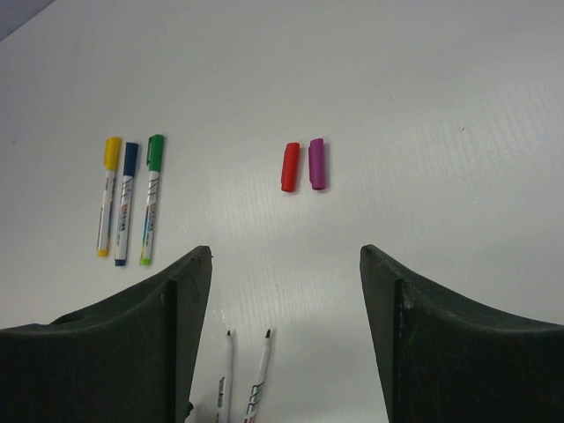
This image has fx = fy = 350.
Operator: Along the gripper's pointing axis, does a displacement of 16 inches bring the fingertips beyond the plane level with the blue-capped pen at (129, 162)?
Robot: yes
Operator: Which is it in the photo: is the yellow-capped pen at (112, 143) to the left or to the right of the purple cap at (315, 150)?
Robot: left
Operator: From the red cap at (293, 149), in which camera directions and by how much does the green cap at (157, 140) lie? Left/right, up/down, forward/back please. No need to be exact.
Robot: 6 inches left, 1 inch up, 3 inches forward
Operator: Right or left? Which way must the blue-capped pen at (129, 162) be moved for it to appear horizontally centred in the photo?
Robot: right
